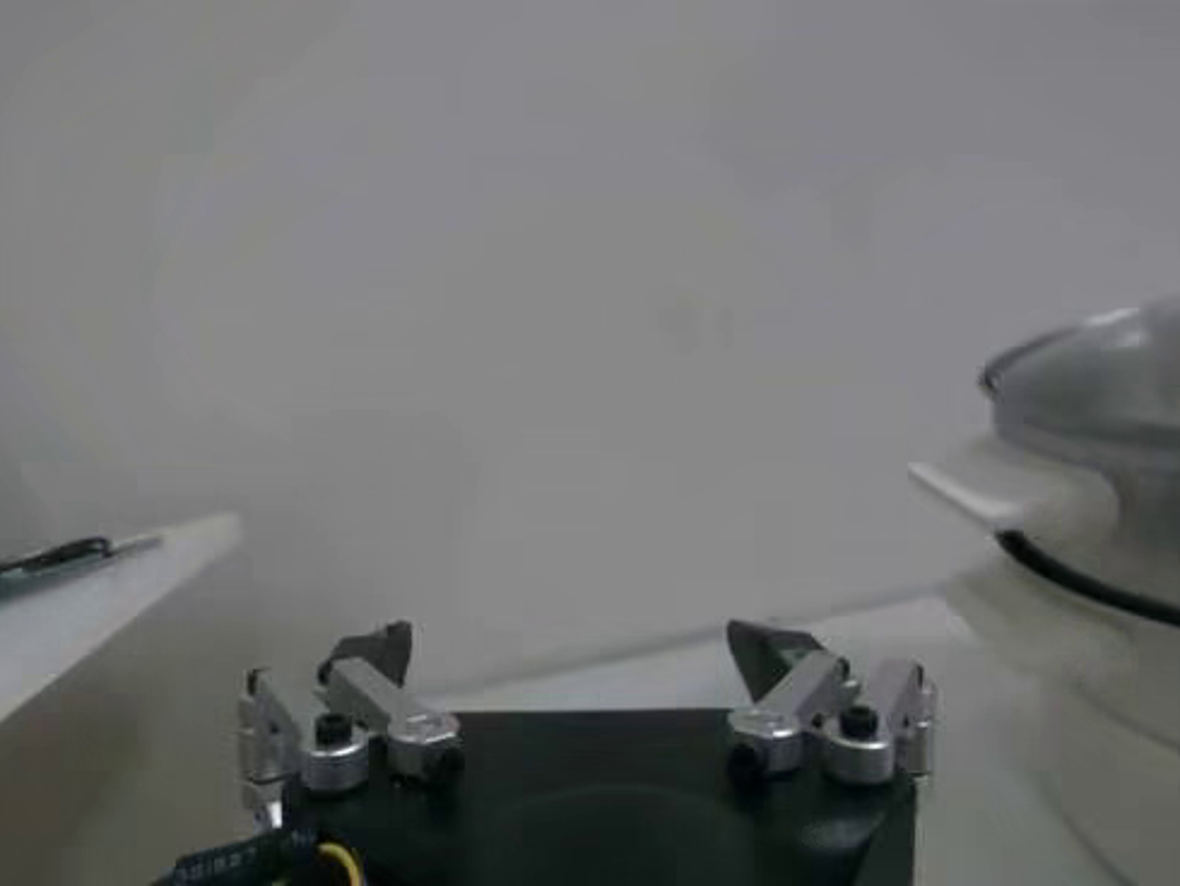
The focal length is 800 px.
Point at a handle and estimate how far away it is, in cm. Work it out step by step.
Location: (1017, 489)
Edge pixels: (927, 462), (1112, 524)
Span in pixels = sqrt((1112 - 927)**2 + (524 - 462)**2) = 195 px
Physical span ~ 7.9 cm
Depth = focal length * physical span / span in pixels = 800 * 7.9 / 195 = 32.4 cm
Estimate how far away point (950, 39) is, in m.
0.570
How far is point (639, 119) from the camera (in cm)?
59.6
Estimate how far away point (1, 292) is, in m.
0.658
